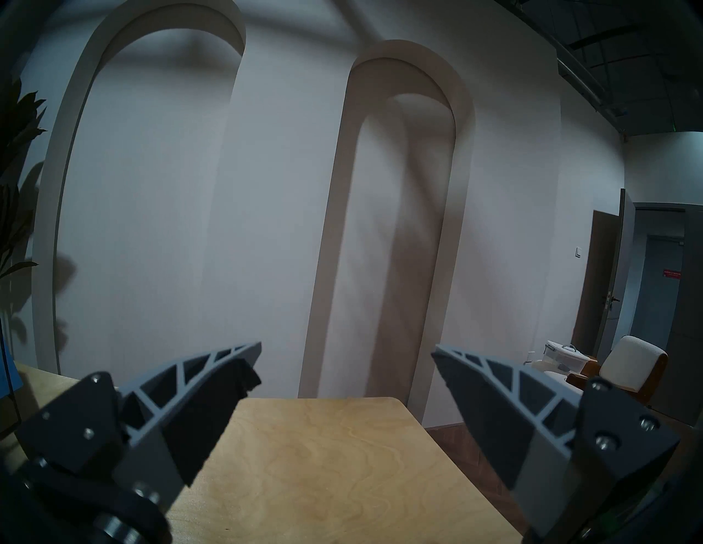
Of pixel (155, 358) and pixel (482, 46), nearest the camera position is pixel (155, 358).
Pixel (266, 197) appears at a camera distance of 115.0 centimeters.
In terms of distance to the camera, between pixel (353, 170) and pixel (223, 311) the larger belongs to pixel (353, 170).
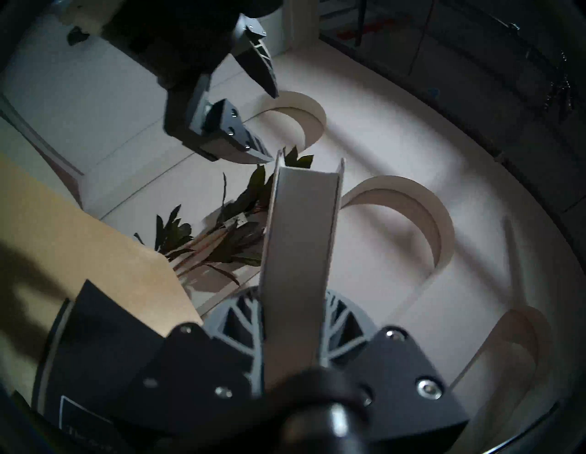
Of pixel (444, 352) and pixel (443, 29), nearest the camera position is pixel (444, 352).
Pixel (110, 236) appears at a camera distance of 39.3 centimeters.
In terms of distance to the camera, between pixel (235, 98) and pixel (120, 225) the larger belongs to pixel (235, 98).
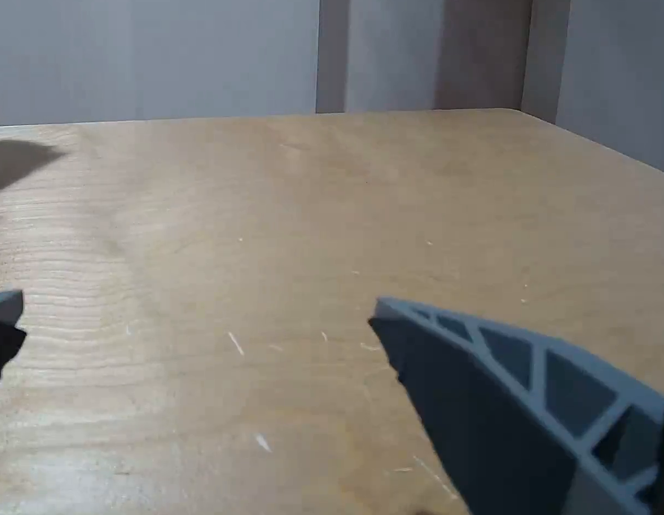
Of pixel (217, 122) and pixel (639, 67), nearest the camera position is pixel (217, 122).
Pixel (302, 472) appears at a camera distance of 19.6 centimeters.
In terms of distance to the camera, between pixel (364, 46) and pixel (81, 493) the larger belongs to pixel (364, 46).
